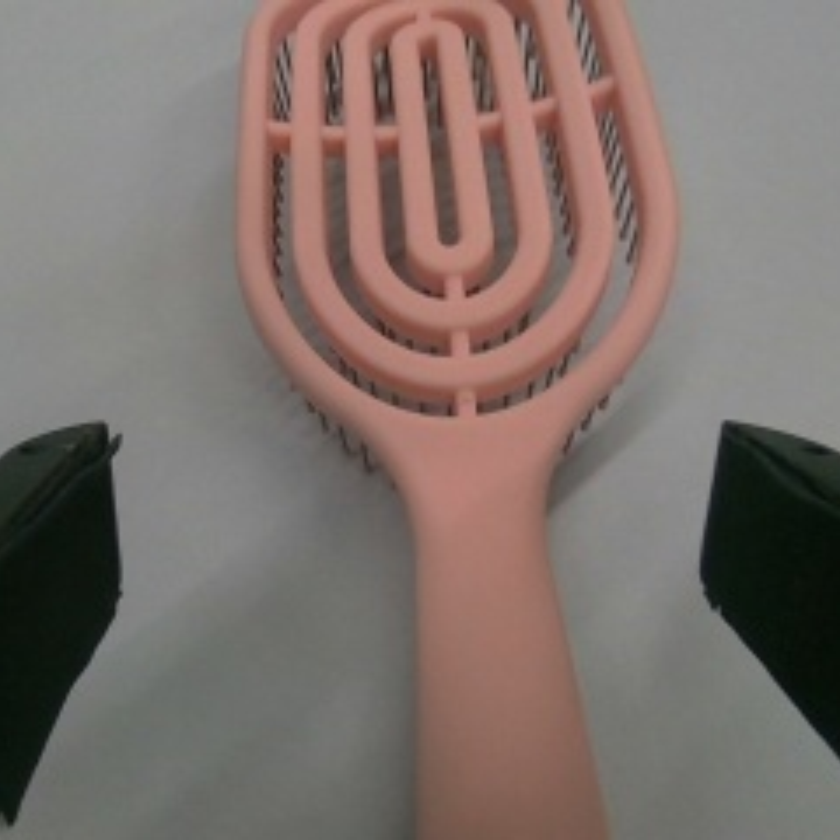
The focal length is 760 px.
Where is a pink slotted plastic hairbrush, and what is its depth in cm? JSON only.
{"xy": [460, 204], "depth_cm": 12.9}
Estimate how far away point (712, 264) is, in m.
0.16
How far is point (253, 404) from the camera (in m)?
0.15
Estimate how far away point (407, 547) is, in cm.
13.8
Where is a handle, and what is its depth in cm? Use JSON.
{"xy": [509, 785], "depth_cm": 9.6}
